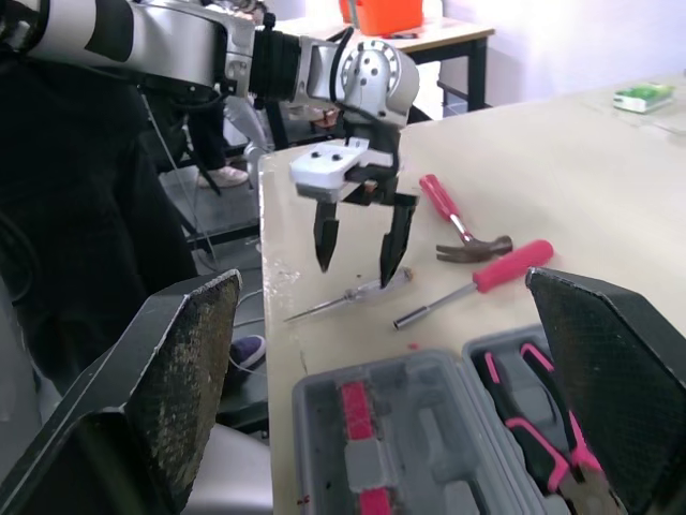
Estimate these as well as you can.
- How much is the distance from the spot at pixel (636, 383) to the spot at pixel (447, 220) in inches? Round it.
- 16 inches.
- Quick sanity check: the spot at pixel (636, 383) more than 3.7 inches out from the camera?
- No.
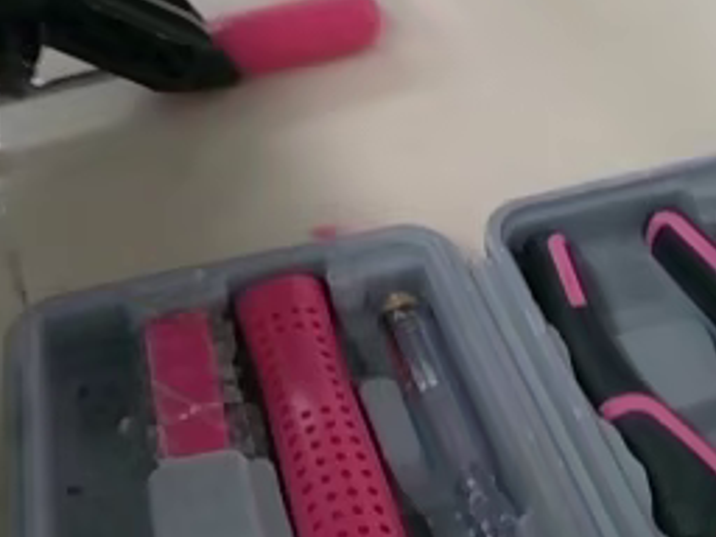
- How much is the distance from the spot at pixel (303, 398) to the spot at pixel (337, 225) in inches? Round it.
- 3 inches.
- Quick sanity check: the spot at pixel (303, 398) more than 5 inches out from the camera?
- Yes.
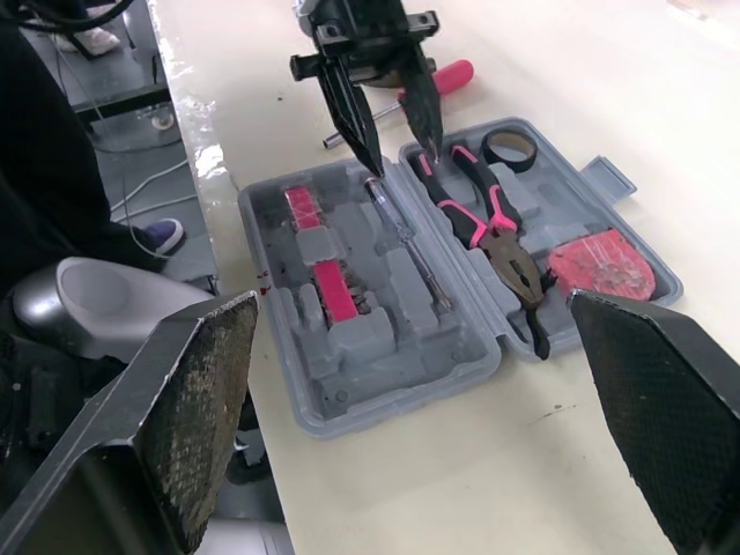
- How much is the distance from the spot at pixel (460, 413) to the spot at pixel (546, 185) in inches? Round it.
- 7 inches.
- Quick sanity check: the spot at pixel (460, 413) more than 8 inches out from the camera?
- Yes.
